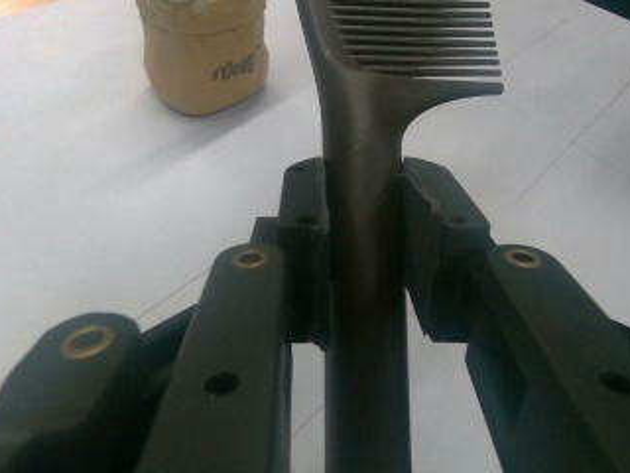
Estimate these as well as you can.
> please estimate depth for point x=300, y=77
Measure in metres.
Estimated at 0.337 metres.
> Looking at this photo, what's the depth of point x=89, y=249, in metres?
That's 0.234 metres.
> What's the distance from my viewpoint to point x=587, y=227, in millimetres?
Point x=587, y=227 sits about 271 millimetres away.
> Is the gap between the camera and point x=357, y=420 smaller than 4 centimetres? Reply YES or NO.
NO
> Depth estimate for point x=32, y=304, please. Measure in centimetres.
Maybe 21.3 centimetres.
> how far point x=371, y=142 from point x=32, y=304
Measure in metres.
Approximately 0.199 metres.
